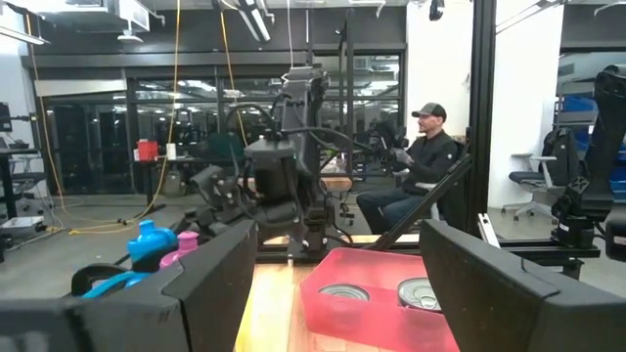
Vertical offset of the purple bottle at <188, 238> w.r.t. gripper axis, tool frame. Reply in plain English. A correction of 4.8 inches down.
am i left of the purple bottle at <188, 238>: no
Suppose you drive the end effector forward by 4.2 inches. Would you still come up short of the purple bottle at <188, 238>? yes
